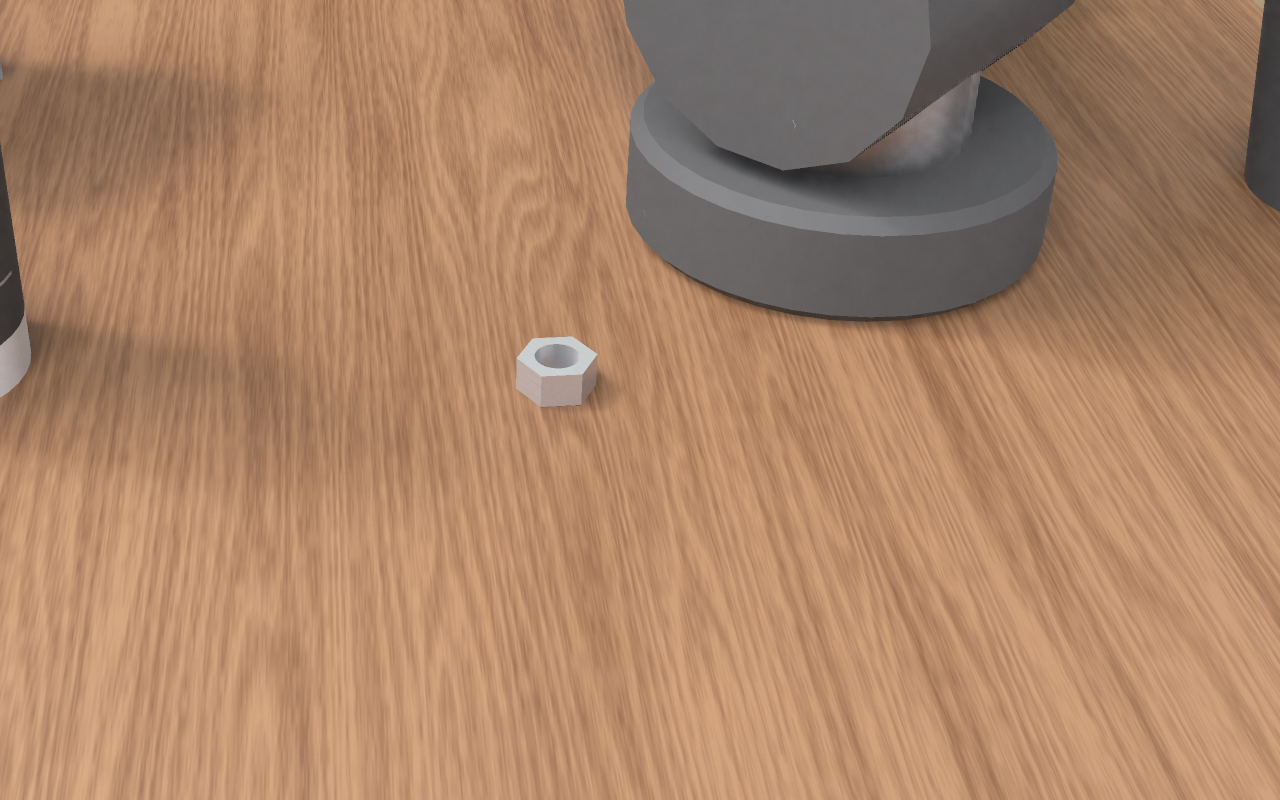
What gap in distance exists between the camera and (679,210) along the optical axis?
56.2 cm

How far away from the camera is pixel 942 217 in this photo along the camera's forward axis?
54.4cm

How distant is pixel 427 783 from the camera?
0.396 metres

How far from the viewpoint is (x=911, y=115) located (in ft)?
1.744

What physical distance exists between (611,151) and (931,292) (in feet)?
0.462

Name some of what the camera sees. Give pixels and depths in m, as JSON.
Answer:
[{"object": "nut", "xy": [556, 371], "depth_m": 0.510}]

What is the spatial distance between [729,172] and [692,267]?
1.20 inches

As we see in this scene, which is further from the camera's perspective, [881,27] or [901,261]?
[901,261]

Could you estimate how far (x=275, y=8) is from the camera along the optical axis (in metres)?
0.730

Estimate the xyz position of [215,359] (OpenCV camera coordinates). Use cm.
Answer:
(-11.7, -1.1, 52.5)

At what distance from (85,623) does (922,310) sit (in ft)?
0.839

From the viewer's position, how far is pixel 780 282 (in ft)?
1.811

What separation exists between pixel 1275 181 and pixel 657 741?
1.101ft

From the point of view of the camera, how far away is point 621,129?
65.8cm

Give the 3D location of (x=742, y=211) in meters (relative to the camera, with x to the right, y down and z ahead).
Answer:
(0.030, -0.054, 0.546)

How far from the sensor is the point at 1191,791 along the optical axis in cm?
40.6

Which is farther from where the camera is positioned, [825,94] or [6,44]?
[6,44]

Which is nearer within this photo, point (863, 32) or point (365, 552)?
point (365, 552)
